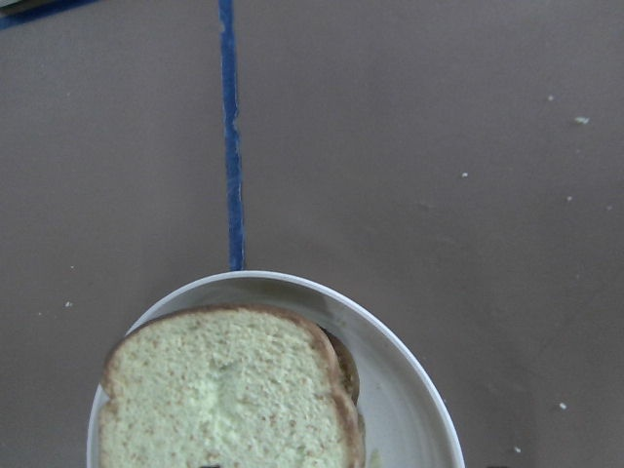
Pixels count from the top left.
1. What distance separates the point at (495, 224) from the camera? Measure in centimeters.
22.5 cm.
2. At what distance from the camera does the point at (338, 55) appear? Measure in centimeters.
Close to 25.2 cm.
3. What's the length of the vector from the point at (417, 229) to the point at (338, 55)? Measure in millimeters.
107 mm or so.
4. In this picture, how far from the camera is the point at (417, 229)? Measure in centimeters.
Roughly 23.5 cm from the viewpoint.
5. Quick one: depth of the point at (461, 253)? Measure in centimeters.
Approximately 22.9 cm.
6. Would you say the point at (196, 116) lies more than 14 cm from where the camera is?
yes
